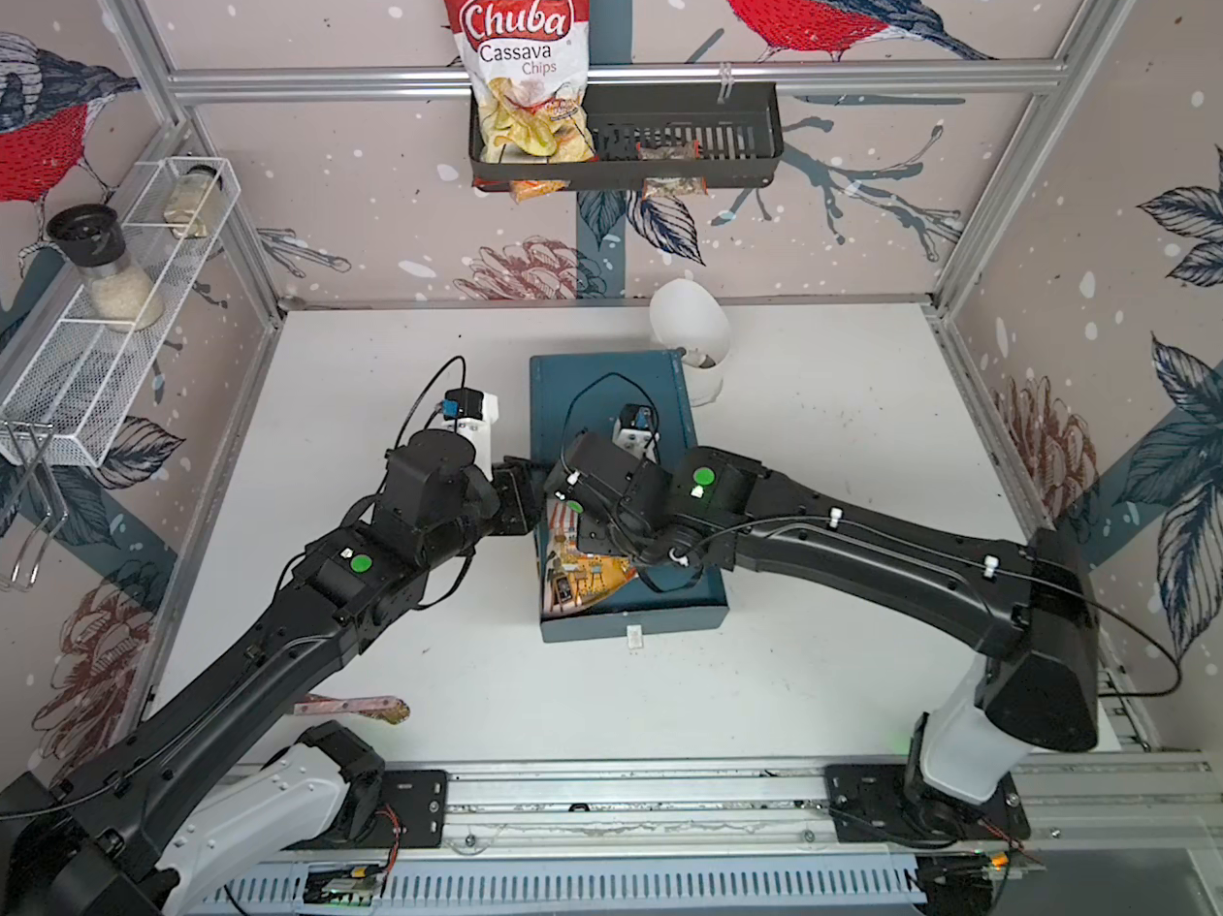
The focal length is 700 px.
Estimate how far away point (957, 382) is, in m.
1.134
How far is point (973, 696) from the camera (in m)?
0.524
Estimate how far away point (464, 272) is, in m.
1.228
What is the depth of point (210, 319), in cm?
110.6
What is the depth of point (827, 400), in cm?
109.0
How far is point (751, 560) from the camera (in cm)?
50.5
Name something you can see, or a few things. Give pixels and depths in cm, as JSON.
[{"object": "small jar on shelf", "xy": [186, 214], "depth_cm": 84.3}, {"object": "aluminium base rail", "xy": [736, 796], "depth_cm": 75.7}, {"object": "red Chuba cassava chips bag", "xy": [523, 20], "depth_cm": 82.2}, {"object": "black-lidded spice jar", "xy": [123, 296], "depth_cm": 74.1}]
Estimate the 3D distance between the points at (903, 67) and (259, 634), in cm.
98.0
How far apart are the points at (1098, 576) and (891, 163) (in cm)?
64.9
